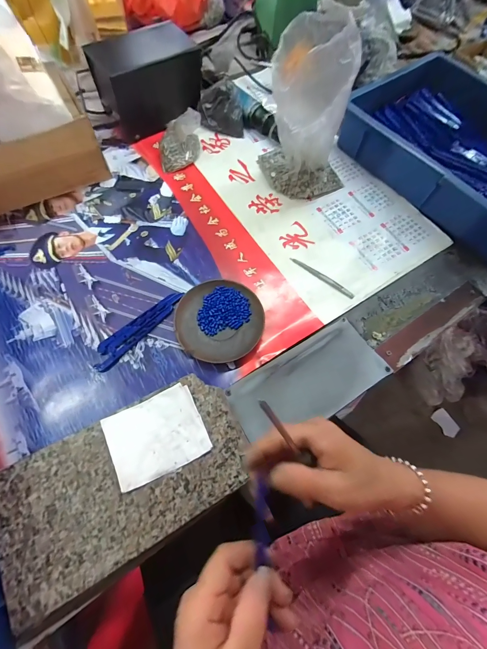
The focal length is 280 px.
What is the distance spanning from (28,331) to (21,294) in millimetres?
58

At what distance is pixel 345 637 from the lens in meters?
0.240

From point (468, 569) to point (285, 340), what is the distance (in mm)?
268

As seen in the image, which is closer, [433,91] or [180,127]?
[180,127]

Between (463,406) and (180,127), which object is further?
(463,406)

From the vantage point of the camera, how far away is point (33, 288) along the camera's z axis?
1.261ft

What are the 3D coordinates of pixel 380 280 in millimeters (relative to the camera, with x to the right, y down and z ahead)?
(207, -66, 421)

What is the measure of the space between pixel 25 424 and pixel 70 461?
0.083 metres

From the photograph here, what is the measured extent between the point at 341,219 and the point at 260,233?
0.458ft

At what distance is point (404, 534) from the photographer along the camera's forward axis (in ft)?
1.153

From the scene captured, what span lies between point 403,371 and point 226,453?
936mm

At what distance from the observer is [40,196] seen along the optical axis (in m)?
0.437

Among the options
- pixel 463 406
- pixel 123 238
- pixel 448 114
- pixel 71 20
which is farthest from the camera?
pixel 463 406

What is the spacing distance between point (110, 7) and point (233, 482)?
906mm

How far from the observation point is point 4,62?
0.978ft

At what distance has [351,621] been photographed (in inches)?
9.71

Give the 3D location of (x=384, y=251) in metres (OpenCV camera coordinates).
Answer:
(0.223, -0.115, 0.443)

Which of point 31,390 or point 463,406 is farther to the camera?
point 463,406

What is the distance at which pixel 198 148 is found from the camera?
493mm

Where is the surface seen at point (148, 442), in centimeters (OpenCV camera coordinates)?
(-10.0, 12.5, 29.5)

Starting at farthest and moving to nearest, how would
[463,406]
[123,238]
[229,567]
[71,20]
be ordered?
1. [463,406]
2. [71,20]
3. [123,238]
4. [229,567]

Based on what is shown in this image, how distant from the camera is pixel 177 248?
1.387 feet

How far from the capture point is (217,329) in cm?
37.0
